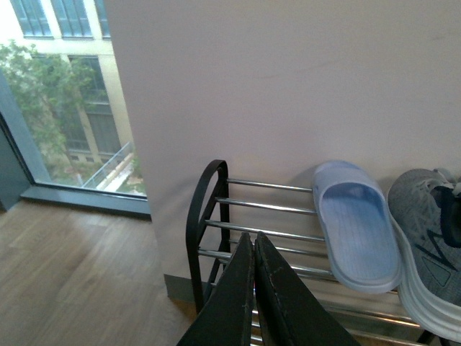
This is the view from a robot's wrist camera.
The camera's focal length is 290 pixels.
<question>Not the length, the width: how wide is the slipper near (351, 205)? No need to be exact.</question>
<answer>9 cm.</answer>
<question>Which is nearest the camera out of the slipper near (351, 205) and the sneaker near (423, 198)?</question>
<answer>The sneaker.</answer>
